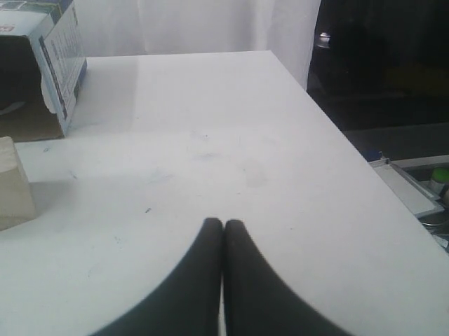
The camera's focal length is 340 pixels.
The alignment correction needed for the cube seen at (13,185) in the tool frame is 7.2 inches to the left and 2.5 inches down.
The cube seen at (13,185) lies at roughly 12.1 inches from the camera.
